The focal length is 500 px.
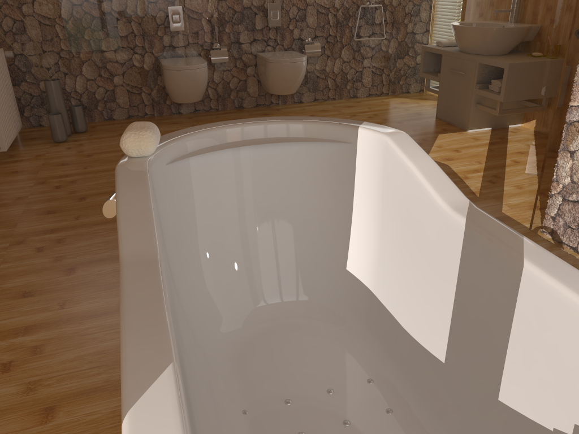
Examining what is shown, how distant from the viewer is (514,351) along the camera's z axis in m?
1.07

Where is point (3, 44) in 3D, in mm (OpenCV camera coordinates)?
(-2299, -1385, 4033)

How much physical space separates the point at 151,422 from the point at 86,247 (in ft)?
6.15

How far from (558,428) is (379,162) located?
86 cm

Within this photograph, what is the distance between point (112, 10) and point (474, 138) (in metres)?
3.11

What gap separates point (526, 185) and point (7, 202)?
301cm

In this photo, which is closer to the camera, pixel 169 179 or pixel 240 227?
pixel 169 179

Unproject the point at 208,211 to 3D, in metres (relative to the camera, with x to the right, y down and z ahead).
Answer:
(-0.27, -0.02, 1.67)

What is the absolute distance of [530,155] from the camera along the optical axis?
301cm

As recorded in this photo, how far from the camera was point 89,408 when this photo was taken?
1.47 meters

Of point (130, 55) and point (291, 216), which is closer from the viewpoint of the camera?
point (291, 216)

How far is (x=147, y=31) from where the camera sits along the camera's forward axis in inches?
169

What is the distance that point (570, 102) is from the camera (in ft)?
6.88

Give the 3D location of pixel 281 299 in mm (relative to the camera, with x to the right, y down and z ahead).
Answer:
(-29, 295, 1788)

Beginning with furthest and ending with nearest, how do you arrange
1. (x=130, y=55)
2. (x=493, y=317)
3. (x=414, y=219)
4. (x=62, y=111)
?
(x=130, y=55) → (x=62, y=111) → (x=414, y=219) → (x=493, y=317)

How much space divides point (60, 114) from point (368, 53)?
292 centimetres

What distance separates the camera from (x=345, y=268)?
68.6 inches

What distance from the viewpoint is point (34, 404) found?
149 centimetres

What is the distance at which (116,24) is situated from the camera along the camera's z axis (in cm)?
421

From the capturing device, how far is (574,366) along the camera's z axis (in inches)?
36.5

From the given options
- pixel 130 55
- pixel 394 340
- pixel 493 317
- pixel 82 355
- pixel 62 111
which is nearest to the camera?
pixel 493 317

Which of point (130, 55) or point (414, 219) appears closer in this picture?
point (414, 219)

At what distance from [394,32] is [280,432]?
450cm
